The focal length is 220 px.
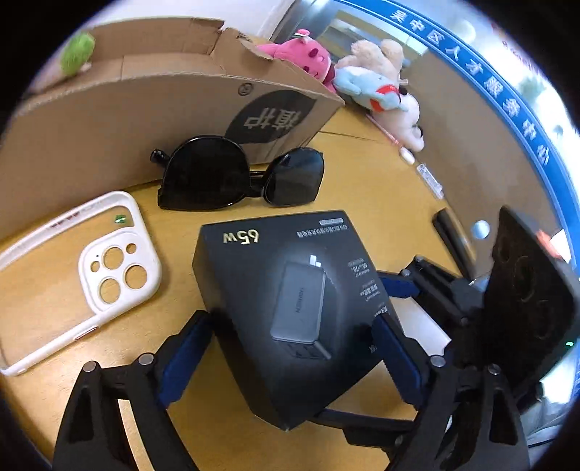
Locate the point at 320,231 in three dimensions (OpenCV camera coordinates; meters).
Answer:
(0.017, -0.011, 0.128)

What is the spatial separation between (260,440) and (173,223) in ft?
0.477

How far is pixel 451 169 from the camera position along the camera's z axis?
502 mm

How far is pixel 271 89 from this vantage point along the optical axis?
11.2 cm

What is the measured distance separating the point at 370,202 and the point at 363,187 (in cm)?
2.5

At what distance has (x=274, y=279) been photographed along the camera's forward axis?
0.332 ft

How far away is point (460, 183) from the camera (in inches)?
19.54

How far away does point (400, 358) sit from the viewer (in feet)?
0.248

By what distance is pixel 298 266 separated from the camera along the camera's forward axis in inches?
4.32

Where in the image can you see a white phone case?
[73,275]

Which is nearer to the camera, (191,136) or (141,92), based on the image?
(141,92)

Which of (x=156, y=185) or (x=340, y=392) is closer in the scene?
(x=340, y=392)

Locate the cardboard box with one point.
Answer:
(109, 109)

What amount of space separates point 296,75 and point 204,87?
0.155 meters

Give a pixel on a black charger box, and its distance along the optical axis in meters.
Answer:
(290, 304), 0.099 meters

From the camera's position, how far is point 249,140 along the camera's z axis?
0.491 ft

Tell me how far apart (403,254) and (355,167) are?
139mm

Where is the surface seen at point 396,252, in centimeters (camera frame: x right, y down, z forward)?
(12.4, 0.2, 24.4)

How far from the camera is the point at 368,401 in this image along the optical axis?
13.6 cm

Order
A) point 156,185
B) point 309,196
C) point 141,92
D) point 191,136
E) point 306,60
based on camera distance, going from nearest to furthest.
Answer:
point 141,92, point 191,136, point 156,185, point 309,196, point 306,60
